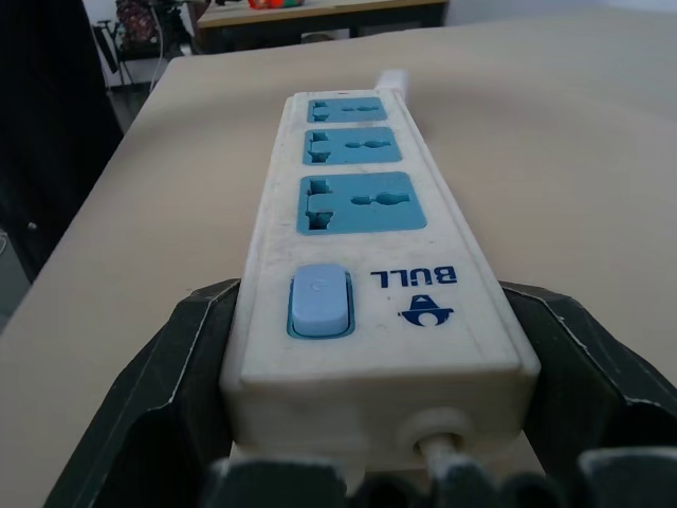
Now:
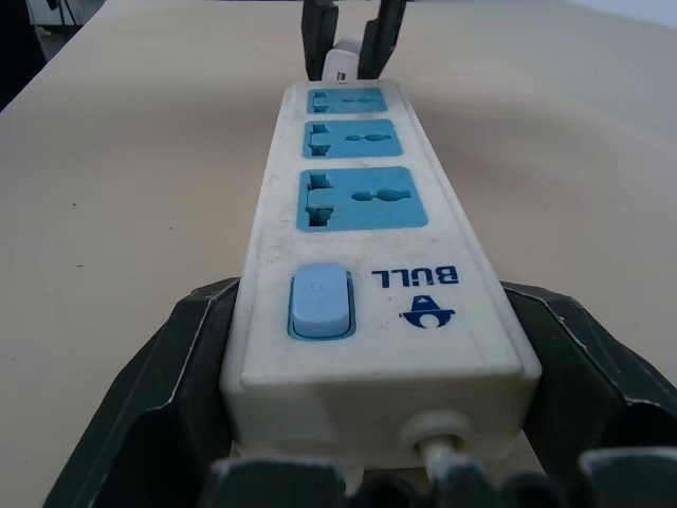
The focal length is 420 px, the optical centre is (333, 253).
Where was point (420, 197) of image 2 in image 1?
moved
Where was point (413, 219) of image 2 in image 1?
moved
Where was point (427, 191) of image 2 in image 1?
moved
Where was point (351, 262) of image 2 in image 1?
moved
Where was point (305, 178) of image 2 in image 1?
moved
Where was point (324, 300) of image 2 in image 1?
moved
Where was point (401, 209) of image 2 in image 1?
moved
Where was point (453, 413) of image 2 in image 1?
on the gripper
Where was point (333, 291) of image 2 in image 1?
moved
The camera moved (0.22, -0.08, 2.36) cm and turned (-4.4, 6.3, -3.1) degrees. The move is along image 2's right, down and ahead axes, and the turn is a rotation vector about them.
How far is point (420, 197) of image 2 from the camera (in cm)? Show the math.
Same point in image 1: it moved, so can't triangulate
Depth ≈ 10.9 cm
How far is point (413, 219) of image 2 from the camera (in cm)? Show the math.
Same point in image 1: it moved, so can't triangulate
Depth ≈ 10.0 cm
